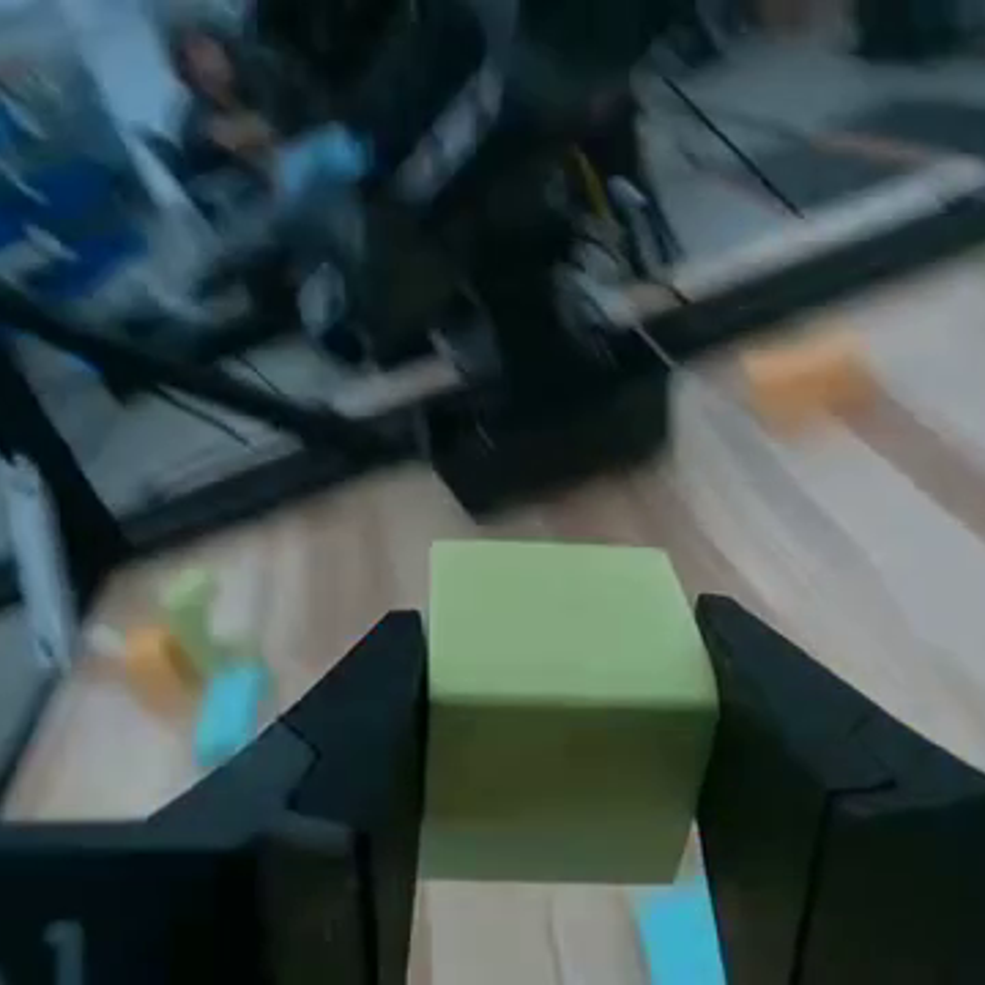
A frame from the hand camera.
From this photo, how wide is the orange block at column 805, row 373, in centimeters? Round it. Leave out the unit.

7

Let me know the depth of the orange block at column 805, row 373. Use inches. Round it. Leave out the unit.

20

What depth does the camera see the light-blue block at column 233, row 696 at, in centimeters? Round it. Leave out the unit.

46

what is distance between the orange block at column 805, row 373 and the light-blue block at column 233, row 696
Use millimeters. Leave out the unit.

367

